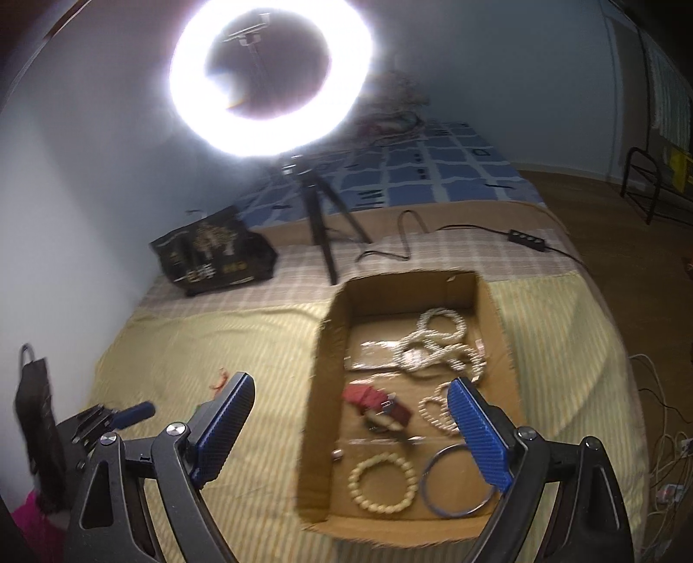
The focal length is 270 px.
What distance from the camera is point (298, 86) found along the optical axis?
9.75 inches

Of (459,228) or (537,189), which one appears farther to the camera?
(537,189)

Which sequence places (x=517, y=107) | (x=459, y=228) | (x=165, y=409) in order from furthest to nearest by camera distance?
(x=517, y=107)
(x=459, y=228)
(x=165, y=409)

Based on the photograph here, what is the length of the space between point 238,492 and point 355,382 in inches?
7.45

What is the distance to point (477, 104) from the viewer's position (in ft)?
3.519

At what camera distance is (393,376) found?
10.98 inches

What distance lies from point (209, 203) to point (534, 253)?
0.967m

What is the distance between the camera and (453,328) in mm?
297

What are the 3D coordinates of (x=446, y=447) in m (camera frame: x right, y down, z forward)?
(0.090, 0.135, 0.207)

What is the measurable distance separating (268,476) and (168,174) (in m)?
0.849

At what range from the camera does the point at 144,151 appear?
0.514 metres

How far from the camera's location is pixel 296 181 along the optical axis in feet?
1.192

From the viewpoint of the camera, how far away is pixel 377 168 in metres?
0.790

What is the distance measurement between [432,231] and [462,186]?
0.250 meters

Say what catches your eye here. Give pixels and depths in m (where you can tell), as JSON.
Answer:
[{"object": "bead bracelet", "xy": [383, 483]}, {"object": "ring light", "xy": [271, 76]}, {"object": "black tripod", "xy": [323, 234], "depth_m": 0.399}]

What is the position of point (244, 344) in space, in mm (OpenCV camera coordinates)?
(-154, 65, 371)

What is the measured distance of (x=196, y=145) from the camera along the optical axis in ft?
2.335

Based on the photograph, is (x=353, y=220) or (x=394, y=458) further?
(x=353, y=220)
